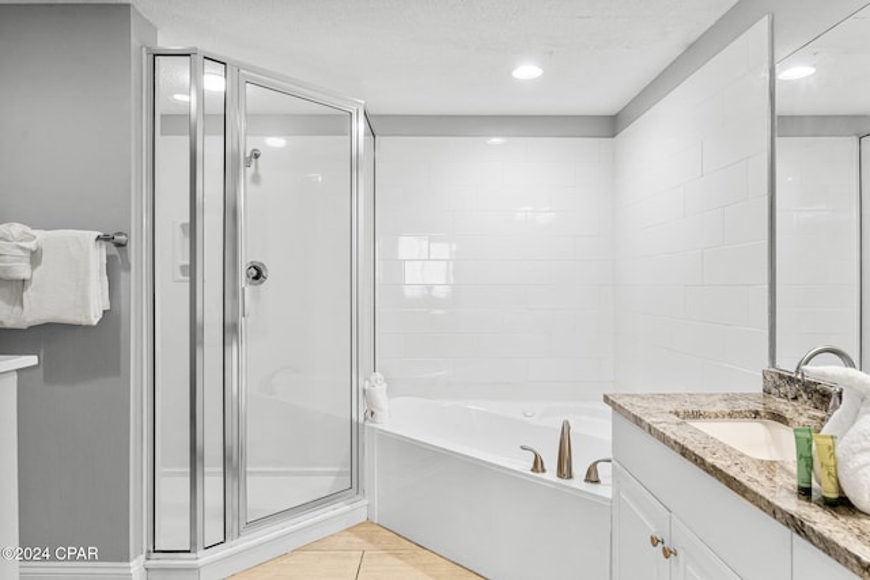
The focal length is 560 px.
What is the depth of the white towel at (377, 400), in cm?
300.8
